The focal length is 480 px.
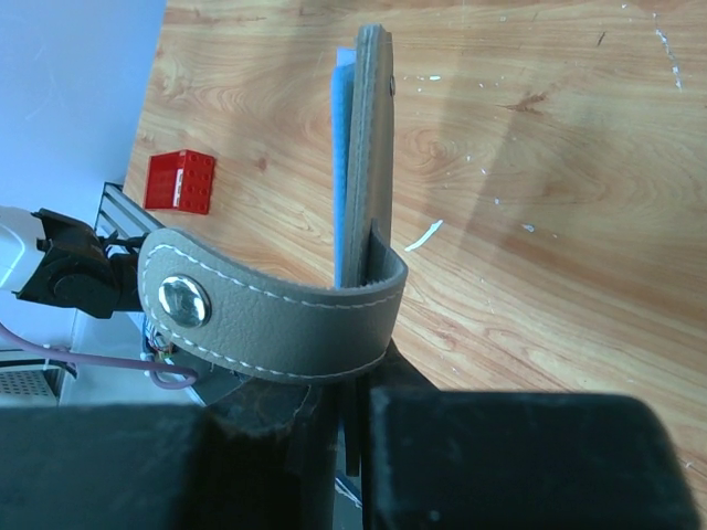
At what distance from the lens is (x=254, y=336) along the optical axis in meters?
0.08

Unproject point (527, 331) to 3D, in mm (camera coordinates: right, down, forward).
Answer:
(94, 36, 252)

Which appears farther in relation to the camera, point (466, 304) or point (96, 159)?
point (96, 159)

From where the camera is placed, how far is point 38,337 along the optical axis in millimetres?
762

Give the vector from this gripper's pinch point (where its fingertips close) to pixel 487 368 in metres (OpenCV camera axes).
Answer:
(0.077, 0.041, 0.117)

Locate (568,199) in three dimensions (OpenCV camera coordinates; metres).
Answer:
(0.112, -0.034, 0.242)

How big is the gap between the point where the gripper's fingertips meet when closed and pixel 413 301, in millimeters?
164

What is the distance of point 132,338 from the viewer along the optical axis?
62.4 cm

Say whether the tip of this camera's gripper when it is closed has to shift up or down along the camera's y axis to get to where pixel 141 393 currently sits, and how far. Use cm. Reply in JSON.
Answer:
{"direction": "down", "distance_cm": 14.0}

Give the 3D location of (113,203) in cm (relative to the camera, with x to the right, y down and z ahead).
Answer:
(-36.3, -9.3, 72.8)

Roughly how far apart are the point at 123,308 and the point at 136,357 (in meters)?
0.14

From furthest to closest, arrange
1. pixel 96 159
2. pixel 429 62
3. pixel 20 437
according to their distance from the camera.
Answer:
1. pixel 96 159
2. pixel 429 62
3. pixel 20 437

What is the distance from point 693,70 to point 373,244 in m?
0.20

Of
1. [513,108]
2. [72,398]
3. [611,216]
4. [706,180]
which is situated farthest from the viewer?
[72,398]

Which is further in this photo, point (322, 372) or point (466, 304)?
point (466, 304)

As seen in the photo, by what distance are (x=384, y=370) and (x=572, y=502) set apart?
6.5cm

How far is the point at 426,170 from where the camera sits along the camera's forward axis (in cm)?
31.0

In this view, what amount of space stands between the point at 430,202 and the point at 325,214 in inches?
3.98

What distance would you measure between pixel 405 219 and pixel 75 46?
599 mm

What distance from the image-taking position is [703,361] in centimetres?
19.5

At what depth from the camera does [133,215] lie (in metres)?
0.67

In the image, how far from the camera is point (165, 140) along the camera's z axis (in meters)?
0.61

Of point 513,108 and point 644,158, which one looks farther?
point 513,108

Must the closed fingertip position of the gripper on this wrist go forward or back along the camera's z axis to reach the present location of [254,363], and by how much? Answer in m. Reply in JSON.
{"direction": "back", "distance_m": 0.069}

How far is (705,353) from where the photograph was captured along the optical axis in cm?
19.5

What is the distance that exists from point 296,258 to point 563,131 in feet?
0.76

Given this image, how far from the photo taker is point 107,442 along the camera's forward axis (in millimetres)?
33
